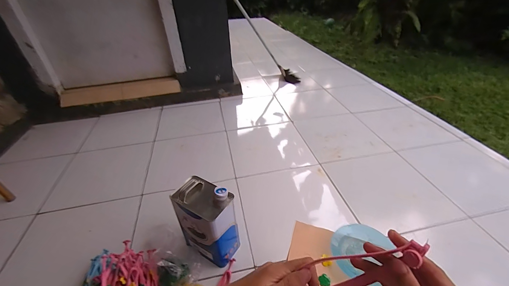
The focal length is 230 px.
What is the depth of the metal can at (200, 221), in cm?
71.9
